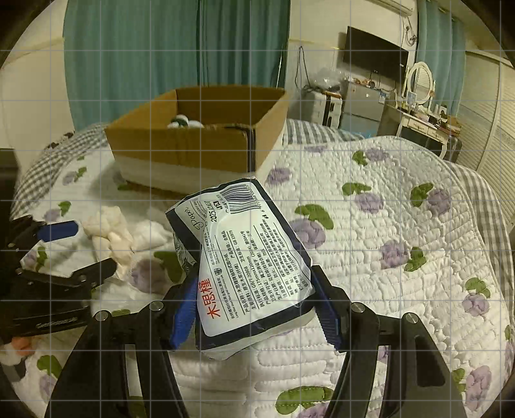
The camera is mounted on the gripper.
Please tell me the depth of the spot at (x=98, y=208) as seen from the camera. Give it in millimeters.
Close to 232mm.
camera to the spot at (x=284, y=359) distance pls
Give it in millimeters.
The camera is 123mm from the spot at (x=284, y=359).
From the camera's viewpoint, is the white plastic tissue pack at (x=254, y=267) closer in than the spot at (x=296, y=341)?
yes
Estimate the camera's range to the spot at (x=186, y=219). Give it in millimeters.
It's about 133mm away.
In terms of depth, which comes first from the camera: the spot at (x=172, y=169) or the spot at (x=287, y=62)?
Closer: the spot at (x=172, y=169)
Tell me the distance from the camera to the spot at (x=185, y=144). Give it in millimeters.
175mm.
